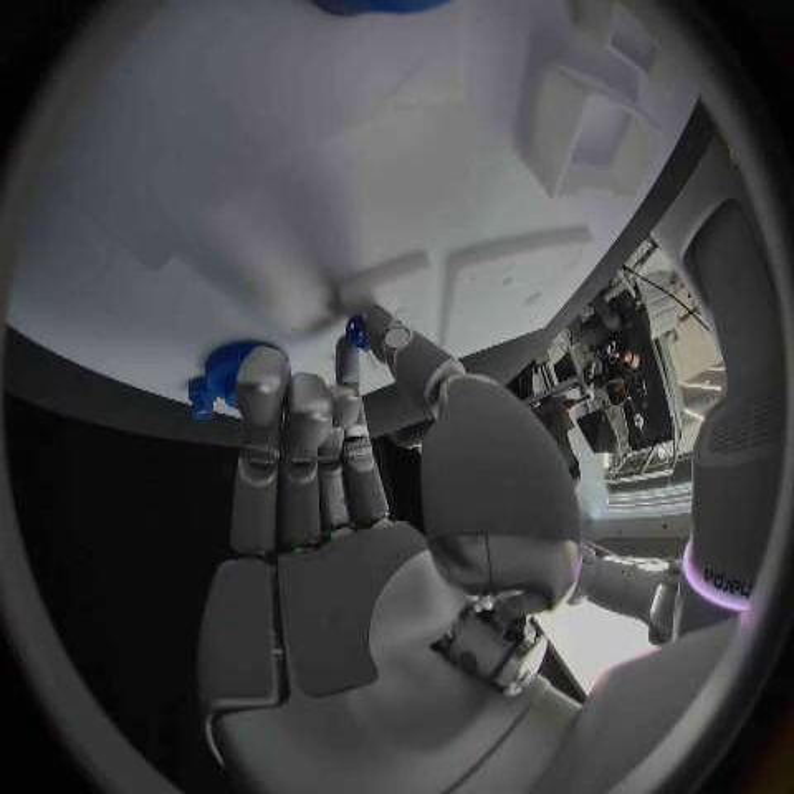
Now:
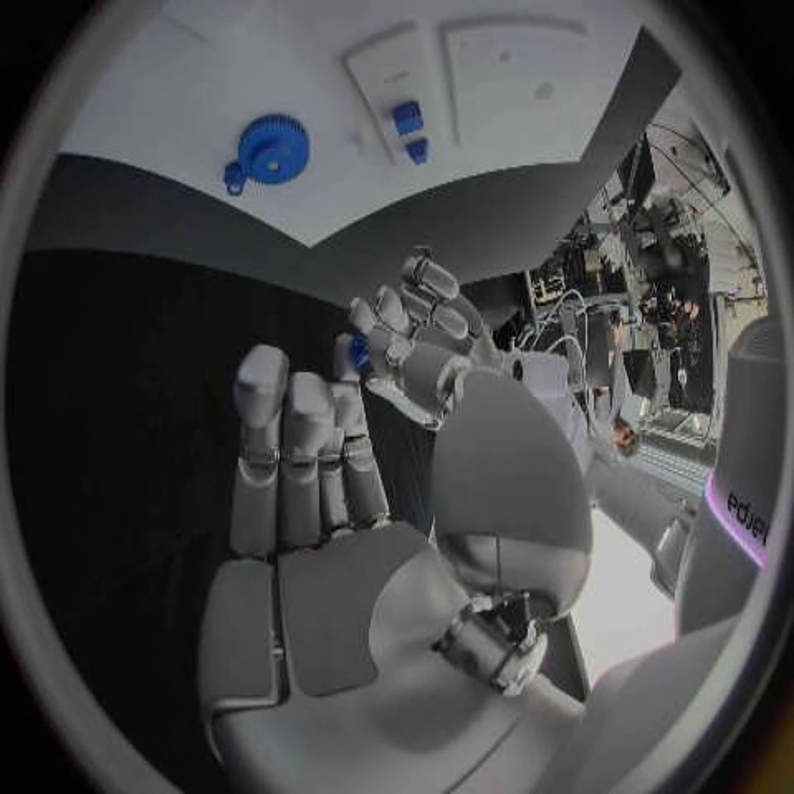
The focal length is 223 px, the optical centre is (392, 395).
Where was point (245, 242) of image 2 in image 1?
[213, 424]
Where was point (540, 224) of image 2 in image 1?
[503, 368]
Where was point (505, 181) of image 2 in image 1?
[478, 354]
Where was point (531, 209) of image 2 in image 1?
[498, 363]
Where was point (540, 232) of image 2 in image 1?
[502, 373]
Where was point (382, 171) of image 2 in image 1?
[364, 375]
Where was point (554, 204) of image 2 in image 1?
[519, 353]
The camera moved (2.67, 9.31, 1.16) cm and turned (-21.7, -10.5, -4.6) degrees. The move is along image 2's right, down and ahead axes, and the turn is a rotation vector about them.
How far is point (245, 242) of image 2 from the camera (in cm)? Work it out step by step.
In image 1: (213, 424)
Lens distortion: too large to triangulate
Estimated depth ≈ 24.6 cm
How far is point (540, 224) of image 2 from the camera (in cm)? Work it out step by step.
In image 1: (503, 368)
Lens distortion: too large to triangulate
Estimated depth ≈ 32.1 cm
